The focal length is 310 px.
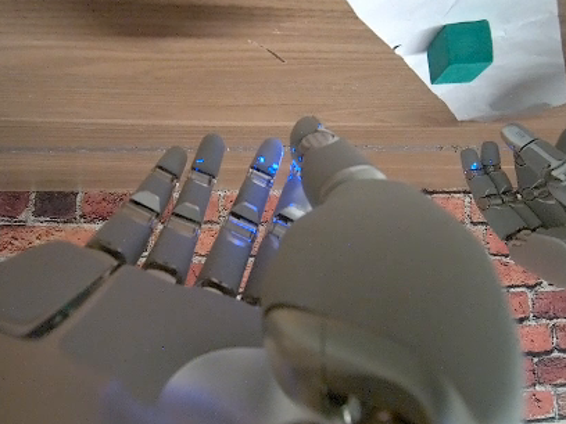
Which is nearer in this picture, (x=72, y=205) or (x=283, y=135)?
(x=283, y=135)

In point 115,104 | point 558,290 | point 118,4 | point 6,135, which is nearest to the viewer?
point 118,4

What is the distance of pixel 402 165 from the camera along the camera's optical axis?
0.56 m

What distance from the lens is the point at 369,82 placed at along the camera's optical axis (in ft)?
0.93

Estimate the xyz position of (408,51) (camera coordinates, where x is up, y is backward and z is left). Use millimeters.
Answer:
(108, -242, -89)

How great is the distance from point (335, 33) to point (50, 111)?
0.27m

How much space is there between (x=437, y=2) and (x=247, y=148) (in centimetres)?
26.8

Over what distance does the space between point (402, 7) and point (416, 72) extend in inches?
3.21

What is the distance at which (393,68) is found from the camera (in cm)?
26.4

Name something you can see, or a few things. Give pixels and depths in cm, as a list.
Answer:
- block [459,50]: 22.0 cm
- paper [509,24]: 22.5 cm

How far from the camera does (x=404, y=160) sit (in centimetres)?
53.7

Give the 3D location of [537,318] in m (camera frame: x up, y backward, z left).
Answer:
(-0.230, -0.818, -0.582)

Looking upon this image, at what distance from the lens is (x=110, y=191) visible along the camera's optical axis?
61.8cm

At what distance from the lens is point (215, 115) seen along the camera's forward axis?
1.032ft

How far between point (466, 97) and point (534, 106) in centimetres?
9.1

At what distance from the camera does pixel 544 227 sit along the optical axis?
318 mm

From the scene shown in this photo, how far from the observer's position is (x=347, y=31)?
0.701 ft

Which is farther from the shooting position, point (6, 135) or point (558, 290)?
point (558, 290)
